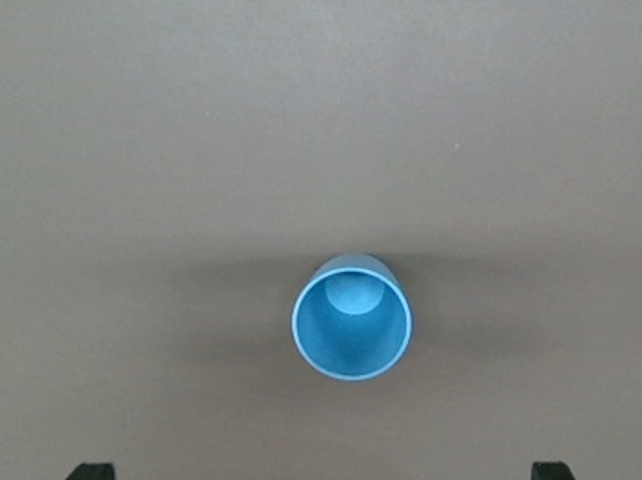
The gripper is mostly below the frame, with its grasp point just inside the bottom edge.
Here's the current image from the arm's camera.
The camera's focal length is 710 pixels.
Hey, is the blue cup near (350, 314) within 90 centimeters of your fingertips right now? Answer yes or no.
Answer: Yes
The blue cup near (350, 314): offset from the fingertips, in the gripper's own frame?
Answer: 0.6 centimeters to the left, 5.5 centimeters down, 40.0 centimeters forward
